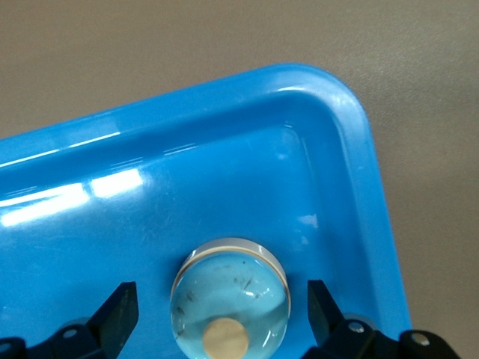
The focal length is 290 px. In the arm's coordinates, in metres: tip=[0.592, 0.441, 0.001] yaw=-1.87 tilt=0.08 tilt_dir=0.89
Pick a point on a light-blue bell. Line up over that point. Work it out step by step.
Light-blue bell: at (230, 299)
Where the gripper would land: (222, 286)
Gap right in the picture ≈ 0.008 m
Gap up in the picture ≈ 0.010 m (measured in the arm's xy plane; from this camera angle, the point appears below the landing spot)
Picture right, in the arm's axes = (cos(yaw), sin(yaw)) = (cos(-1.87), sin(-1.87)) = (-0.295, -0.956)
Picture up, in the arm's axes = (-sin(yaw), cos(yaw)) = (0.956, -0.295)
Move = gap right × picture right + gap up × picture up = 0.008 × (-0.295, -0.956) + 0.010 × (0.956, -0.295) = (0.007, -0.011) m
New position = tip + move = (0.592, 0.441) + (0.007, -0.011) = (0.599, 0.430) m
Length of the move = √(0.007² + (-0.011)²) = 0.013 m
Already lined up (within 0.02 m)? 0.013 < 0.02, so yes
